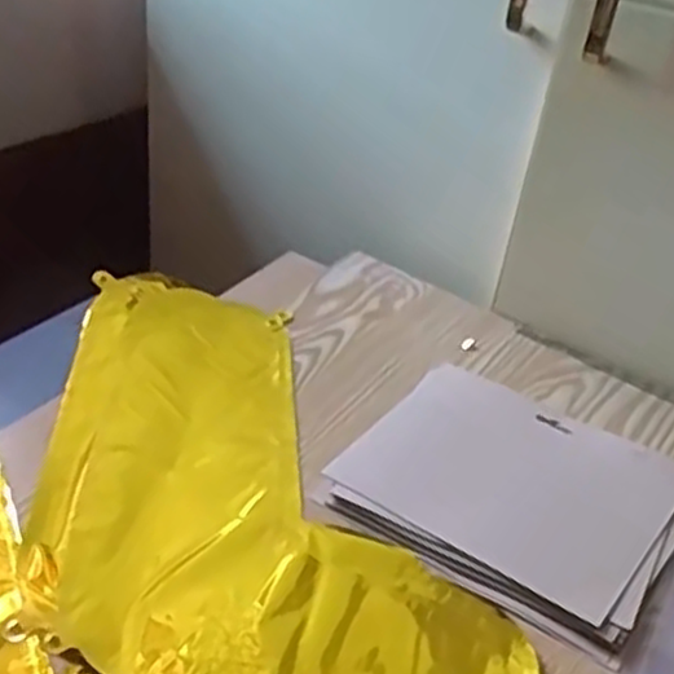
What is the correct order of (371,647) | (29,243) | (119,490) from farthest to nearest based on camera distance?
1. (29,243)
2. (119,490)
3. (371,647)

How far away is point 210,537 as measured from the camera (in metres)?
0.560

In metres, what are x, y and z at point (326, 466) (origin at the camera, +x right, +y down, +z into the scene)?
(-0.007, 0.087, 0.615)

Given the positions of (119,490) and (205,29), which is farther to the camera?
(205,29)

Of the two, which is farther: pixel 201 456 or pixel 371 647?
pixel 201 456

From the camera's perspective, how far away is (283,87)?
1.209 m

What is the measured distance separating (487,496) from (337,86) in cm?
77.5

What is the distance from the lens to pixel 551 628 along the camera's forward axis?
53.4cm

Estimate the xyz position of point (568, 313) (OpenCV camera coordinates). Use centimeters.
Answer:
(19.0, -1.8, 78.5)

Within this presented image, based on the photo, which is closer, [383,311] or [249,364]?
[249,364]

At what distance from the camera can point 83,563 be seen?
523 mm

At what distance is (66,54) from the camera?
1150mm

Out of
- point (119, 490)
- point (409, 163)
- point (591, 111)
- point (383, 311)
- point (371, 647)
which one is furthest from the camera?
point (409, 163)

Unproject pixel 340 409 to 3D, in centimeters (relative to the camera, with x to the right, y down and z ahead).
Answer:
(0.2, 5.4, 68.1)

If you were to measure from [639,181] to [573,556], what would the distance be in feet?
0.986

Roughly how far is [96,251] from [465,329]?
21.37 inches

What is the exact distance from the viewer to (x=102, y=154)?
1.113 m

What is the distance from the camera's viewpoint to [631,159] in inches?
28.21

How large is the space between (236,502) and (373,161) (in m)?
0.830

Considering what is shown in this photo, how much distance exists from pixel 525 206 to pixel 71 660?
502mm

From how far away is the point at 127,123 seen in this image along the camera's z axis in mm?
1121

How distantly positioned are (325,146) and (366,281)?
1.628 feet

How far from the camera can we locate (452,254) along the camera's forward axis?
1428 millimetres
